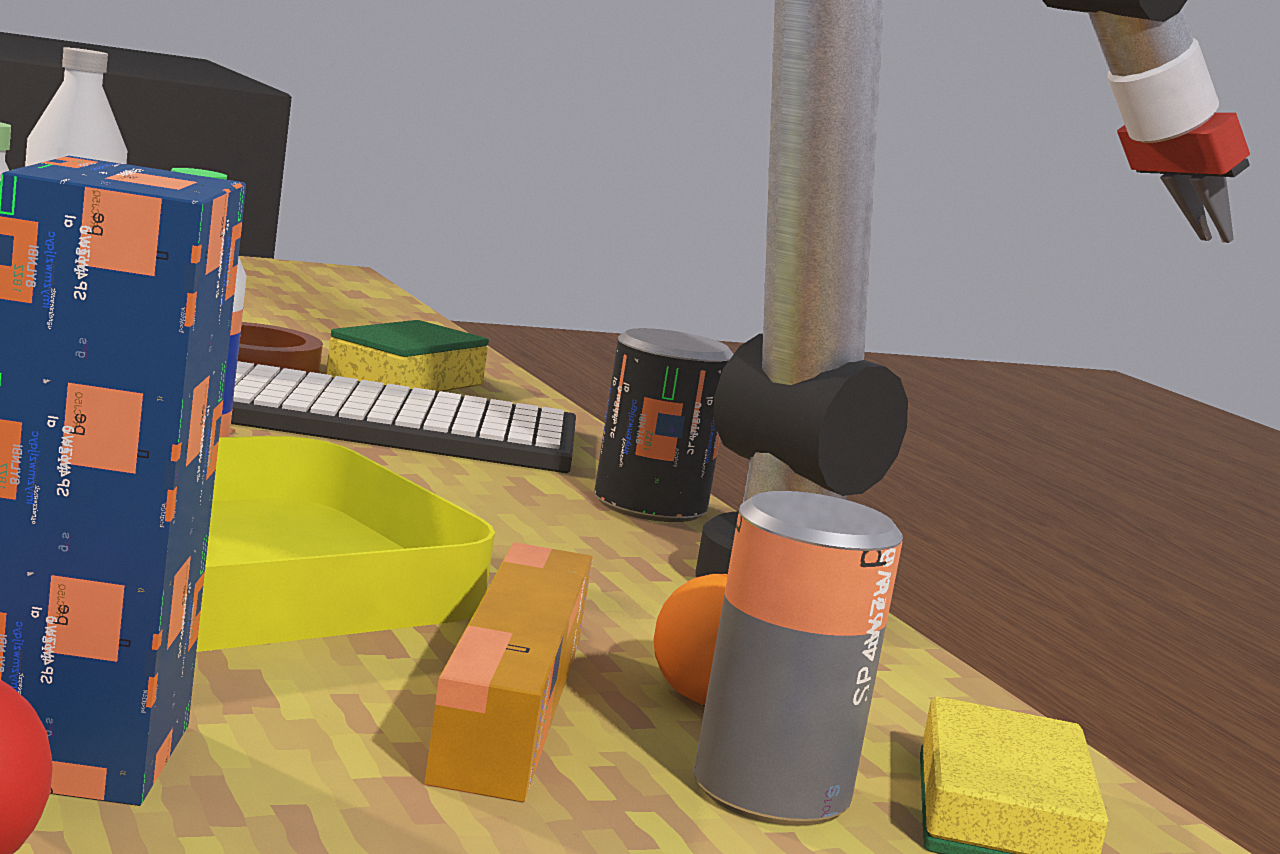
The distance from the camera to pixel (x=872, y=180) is 36.8 inches.
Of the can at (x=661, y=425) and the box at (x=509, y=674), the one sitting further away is the can.
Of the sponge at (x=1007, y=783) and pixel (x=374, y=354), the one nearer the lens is the sponge at (x=1007, y=783).
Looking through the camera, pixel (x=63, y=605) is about 24.6 inches away.
